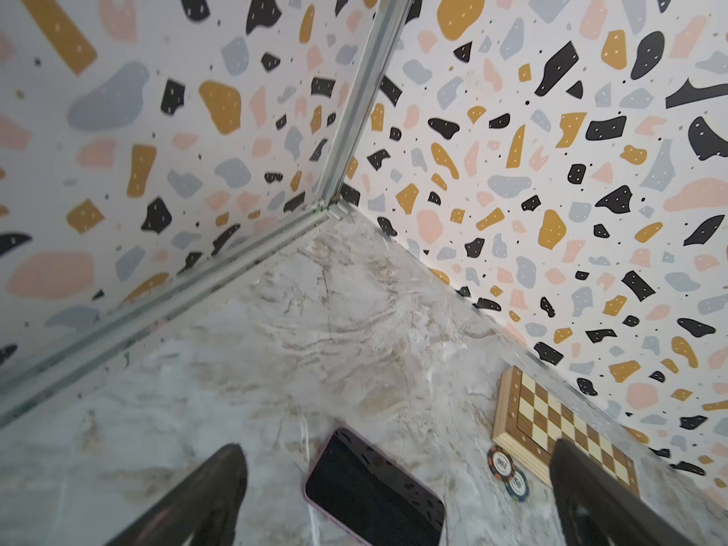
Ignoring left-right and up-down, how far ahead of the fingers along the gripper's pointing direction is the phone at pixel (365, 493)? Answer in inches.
Close to 4.7in.
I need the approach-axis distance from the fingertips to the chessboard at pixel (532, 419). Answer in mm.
Around 243mm forward.
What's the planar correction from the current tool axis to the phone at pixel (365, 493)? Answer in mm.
Move the gripper 32mm left and 218mm down.
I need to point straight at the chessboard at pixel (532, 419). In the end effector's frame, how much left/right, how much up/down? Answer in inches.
Move the gripper 7.5in right and 10.5in down.
